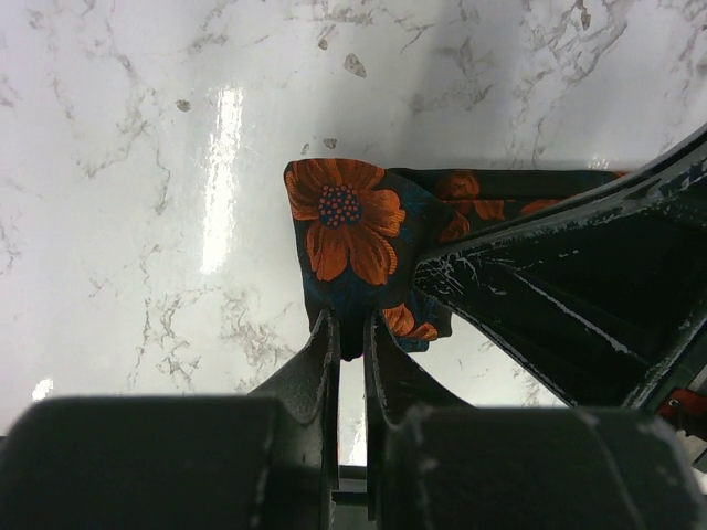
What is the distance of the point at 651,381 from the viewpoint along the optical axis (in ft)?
0.376

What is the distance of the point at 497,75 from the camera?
0.191m

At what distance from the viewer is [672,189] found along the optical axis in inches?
3.99

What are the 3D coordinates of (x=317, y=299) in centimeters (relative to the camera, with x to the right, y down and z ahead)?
(-1.4, 1.1, 14.7)

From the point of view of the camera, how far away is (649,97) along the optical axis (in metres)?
0.202

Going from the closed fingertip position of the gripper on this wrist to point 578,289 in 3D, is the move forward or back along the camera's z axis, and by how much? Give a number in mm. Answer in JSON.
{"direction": "back", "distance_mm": 23}

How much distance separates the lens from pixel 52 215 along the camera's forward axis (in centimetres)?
19.2

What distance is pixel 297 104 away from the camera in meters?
0.187

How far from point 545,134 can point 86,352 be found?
9.83 inches

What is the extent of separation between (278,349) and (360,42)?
15.2cm

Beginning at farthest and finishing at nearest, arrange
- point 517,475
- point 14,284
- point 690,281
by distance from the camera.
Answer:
point 14,284 > point 690,281 > point 517,475

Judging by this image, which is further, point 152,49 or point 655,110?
point 655,110

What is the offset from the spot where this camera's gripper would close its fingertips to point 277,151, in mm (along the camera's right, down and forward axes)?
(-35, -70, 44)

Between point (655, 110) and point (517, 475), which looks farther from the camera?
point (655, 110)

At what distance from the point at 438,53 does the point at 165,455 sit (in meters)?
0.193

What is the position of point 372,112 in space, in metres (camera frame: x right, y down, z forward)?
(0.006, -0.068, 0.191)

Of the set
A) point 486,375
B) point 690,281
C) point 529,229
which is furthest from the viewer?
point 486,375

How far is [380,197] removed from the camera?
14.5cm

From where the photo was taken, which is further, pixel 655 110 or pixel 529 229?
pixel 655 110

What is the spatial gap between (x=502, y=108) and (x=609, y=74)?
0.170 ft

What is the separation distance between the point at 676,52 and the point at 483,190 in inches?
4.21

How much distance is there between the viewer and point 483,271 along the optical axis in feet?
0.476

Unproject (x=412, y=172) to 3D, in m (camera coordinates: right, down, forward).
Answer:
(0.024, -0.043, 0.200)

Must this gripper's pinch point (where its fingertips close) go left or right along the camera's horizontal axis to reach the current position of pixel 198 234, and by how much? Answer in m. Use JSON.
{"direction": "left", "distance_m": 0.074}

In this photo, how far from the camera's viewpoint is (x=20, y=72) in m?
0.172

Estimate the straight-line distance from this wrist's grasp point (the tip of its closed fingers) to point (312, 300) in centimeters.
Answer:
1.6

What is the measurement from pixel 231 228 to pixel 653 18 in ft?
0.693
